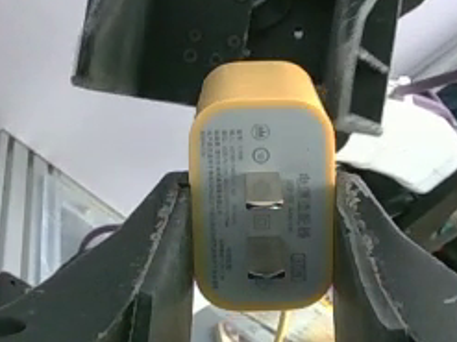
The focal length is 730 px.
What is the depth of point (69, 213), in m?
0.823
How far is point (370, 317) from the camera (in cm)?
7.9
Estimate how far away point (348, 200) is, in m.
0.125
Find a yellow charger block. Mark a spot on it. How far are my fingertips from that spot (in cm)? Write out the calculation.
Where the fingertips would meet: pixel (262, 188), depth ~ 14.9 cm
Yellow charger block: pixel (261, 132), depth ~ 13.2 cm
Ahead = object depth - fingertip depth = 13.2 - 14.9 = -1.7 cm
Right of the fingertips ~ 0.0 cm
Down from the fingertips ~ -1.2 cm
Straight-line distance = sqrt(ahead**2 + right**2 + down**2) = sqrt((-1.7)**2 + 0.0**2 + (-1.2)**2) = 2.1 cm
